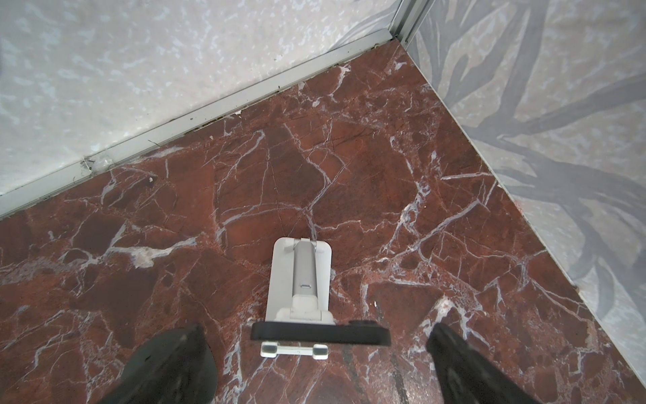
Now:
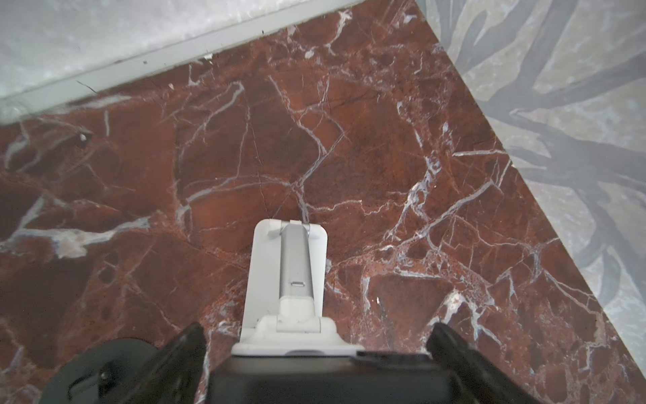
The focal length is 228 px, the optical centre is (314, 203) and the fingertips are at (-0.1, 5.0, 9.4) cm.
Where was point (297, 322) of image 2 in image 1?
[304, 313]
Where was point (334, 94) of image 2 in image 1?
[337, 134]
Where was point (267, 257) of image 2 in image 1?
[284, 268]
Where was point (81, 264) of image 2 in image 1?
[150, 272]
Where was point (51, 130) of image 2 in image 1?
[130, 175]
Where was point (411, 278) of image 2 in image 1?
[405, 286]
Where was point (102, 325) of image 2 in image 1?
[164, 318]
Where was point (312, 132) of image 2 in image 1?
[318, 166]
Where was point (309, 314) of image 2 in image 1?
[313, 307]
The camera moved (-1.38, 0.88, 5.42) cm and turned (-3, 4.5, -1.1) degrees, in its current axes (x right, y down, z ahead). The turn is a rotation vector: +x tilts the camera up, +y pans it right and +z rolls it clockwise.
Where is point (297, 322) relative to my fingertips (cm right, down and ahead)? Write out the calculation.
In image 1: (304, 313)
Lens distortion: small, but non-square pixels can throw off triangulation
Depth by eye ≈ 12.5 cm
Right of the camera ≈ -1.0 cm
Down from the camera ≈ 6.1 cm
From the fingertips = (right, down, depth) − fingertips = (-1.0, 6.1, 12.5) − (-0.1, 5.0, 9.4) = (-0.9, 1.1, 3.1) cm
Would closing now pinch that exact spot? no
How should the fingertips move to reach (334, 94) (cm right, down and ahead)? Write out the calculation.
In image 1: (337, 134)
Lens distortion: small
Corrected for the turn = (337, 134) rotated by (3, -4.5, 1.1) degrees = (321, 121)
Parallax in y = 121 − 94 = 27 px
Pixels from centre = 121 − 203 = -82 px
Depth = (focal length × move down − pixels from centre × move ahead) / parallax = (228 × 0.88 − (-82) × 5.42) / 27 = (200.64 − (-444.44)) / 27 = 645.08 / 27 = 23.9 cm
Right of the camera ≈ 2.1 cm
Down from the camera ≈ -10.8 cm
From the fingertips = (right, down, depth) − fingertips = (2.1, -10.8, 23.9) − (-0.1, 5.0, 9.4) = (2.2, -15.8, 14.5) cm
Would closing now pinch that exact spot? no
